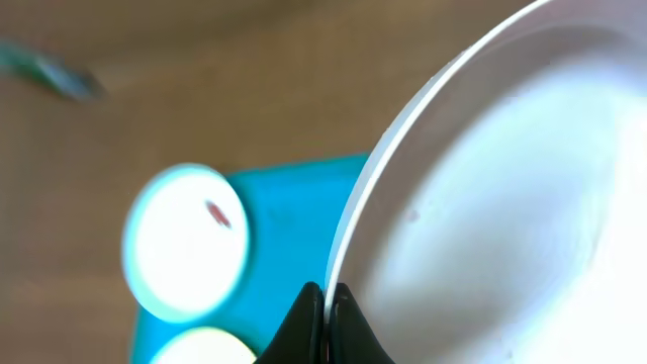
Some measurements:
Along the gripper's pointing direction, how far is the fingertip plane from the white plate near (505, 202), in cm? Still 2.4 centimetres.
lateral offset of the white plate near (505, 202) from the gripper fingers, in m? It comes to 0.061 metres to the right.
